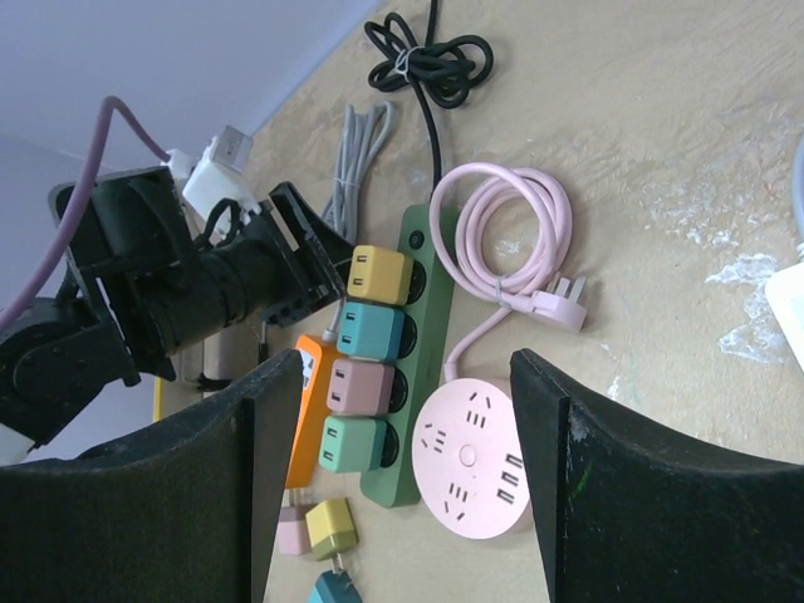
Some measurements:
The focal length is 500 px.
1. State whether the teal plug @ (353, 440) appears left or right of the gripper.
Left.
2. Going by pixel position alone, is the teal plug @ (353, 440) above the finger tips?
No.
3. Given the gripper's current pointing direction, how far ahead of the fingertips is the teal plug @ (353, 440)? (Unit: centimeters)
7.6 centimeters.
